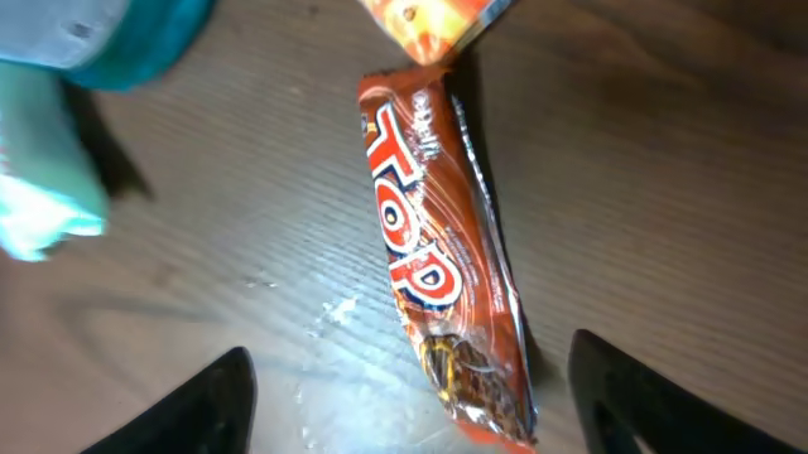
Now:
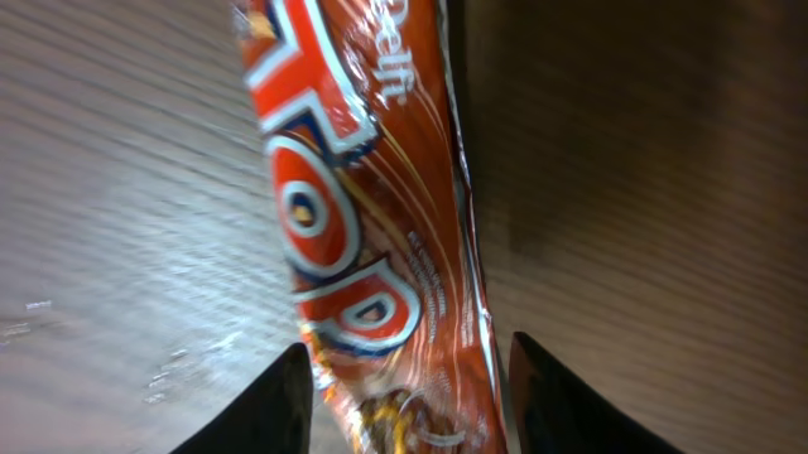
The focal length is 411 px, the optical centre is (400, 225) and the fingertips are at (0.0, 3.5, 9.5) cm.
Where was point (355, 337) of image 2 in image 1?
[422, 294]
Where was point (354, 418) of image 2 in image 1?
[421, 345]
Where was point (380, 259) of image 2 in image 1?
[431, 242]
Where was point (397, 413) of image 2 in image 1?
[450, 348]
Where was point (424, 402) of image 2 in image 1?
[469, 344]
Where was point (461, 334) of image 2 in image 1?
[494, 303]
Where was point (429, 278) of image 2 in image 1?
[463, 257]
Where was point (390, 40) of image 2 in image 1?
[425, 132]
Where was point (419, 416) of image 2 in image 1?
[464, 352]
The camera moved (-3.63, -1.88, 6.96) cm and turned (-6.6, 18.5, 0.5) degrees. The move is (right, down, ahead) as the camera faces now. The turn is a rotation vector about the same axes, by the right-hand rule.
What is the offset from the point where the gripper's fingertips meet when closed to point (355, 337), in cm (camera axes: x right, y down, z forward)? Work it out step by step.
In image 1: (422, 294)
Lens distortion: small
With the camera's turn undone = (422, 294) rotated by (6.6, -18.5, -0.5) degrees = (287, 248)
Shift in y = 248 - 337 = -89 px
Pixels from centre = 248 - 225 = 23 px
Depth = (focal length * move down - pixels from centre * move ahead) / shift = (411 * (-1.88) - 23 * 6.96) / (-89) = (-772.68 - 160.08) / (-89) = -932.76 / (-89) = 10.5 cm
Right of the camera = (x - centre x) * depth / focal length = (355 - 400) * 10.5 / 411 = -1.1 cm
Down from the camera = (y - centre y) * depth / focal length = (337 - 225) * 10.5 / 411 = 2.9 cm
Offset = (right, down, depth) - fingertips = (-1.1, 2.9, 10.5) - (0.0, 3.5, 9.5) = (-1.1, -0.6, 1.0) cm
Between the fingers? maybe
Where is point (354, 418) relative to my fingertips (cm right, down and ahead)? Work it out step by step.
In image 1: (421, 345)
Lens distortion: small
With the camera's turn undone = (421, 345) rotated by (6.6, -18.5, -0.5) degrees = (287, 298)
Shift in y = 298 - 418 = -120 px
Pixels from centre = 298 - 225 = 73 px
Depth = (focal length * move down - pixels from centre * move ahead) / shift = (411 * (-1.88) - 73 * 6.96) / (-120) = (-772.68 - 508.08) / (-120) = -1280.76 / (-120) = 10.7 cm
Right of the camera = (x - centre x) * depth / focal length = (354 - 400) * 10.7 / 411 = -1.2 cm
Down from the camera = (y - centre y) * depth / focal length = (418 - 225) * 10.7 / 411 = 5.0 cm
Offset = (right, down, depth) - fingertips = (-1.2, 5.0, 10.7) - (0.0, 3.5, 9.5) = (-1.2, 1.5, 1.2) cm
Between the fingers? no
